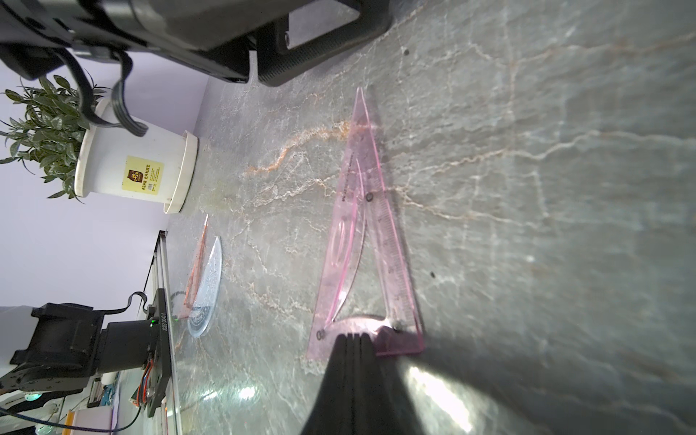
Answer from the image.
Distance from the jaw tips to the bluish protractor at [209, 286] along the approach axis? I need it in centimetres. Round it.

14 centimetres

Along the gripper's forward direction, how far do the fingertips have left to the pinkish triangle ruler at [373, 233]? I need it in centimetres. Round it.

3 centimetres

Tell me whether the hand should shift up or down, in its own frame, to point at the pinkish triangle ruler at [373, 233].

Up

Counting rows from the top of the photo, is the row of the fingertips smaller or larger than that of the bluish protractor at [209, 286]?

Larger

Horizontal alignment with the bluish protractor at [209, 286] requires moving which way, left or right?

Left

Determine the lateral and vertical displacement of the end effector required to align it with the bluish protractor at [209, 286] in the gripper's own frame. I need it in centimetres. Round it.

Left: 15 centimetres, down: 10 centimetres

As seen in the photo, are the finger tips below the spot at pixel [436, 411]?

No

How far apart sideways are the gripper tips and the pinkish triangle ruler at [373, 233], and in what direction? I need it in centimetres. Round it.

1 centimetre to the right

